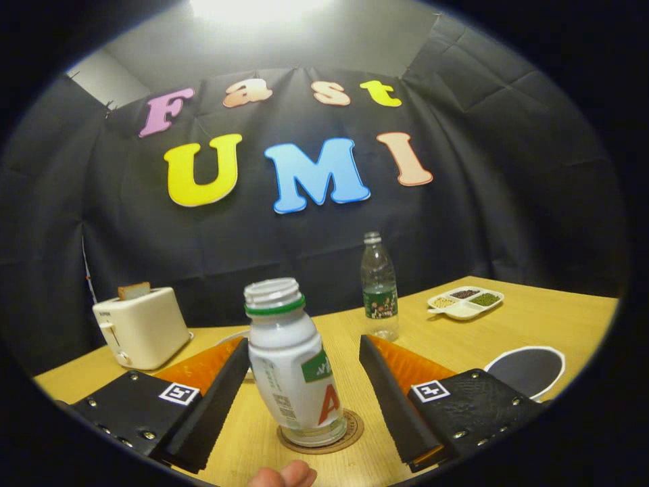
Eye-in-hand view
What is the direct line distance between the snack tray located at x=465, y=302 and the toaster located at x=140, y=326?
Answer: 63.6 cm
What is the direct line distance between the surface at x=178, y=123 and the surface at x=211, y=379?
Answer: 109.8 cm
What is the direct line distance between the surface at x=361, y=120 and the surface at x=272, y=245?
Answer: 69.9 cm
What is the direct line distance between the surface at x=394, y=329 and the surface at x=141, y=207?
Answer: 91.7 cm
What depth would a depth sensor at the camera report for the toaster located at x=140, y=326?
Answer: 26.6 cm
Which sits in front relative to the camera, the surface at x=272, y=245 or the snack tray located at x=465, y=302?
Answer: The snack tray located at x=465, y=302
The surface at x=211, y=379 is how far from the camera?
Answer: 7.8 cm
Which object has the greater depth, the surface at x=361, y=120 or the surface at x=209, y=295?
Answer: The surface at x=361, y=120
